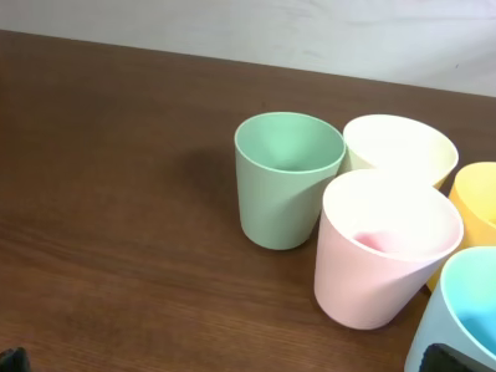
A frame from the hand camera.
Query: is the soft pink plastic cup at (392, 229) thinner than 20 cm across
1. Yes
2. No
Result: 1. Yes
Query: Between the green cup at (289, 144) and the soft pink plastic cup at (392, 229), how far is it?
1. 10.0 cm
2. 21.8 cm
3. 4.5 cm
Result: 1. 10.0 cm
